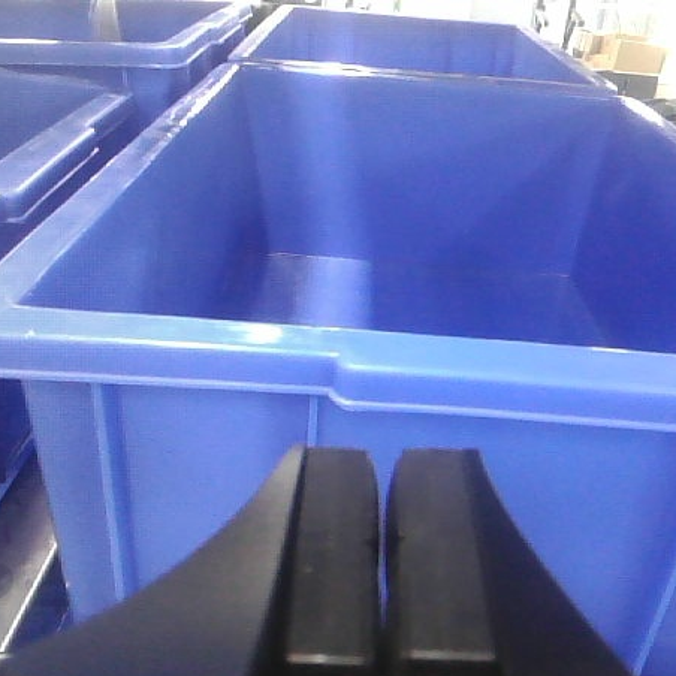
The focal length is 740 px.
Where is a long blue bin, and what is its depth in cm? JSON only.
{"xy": [403, 44], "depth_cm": 101.5}
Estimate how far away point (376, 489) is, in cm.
10.8
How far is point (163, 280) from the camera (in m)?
0.40
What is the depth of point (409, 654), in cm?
7.1
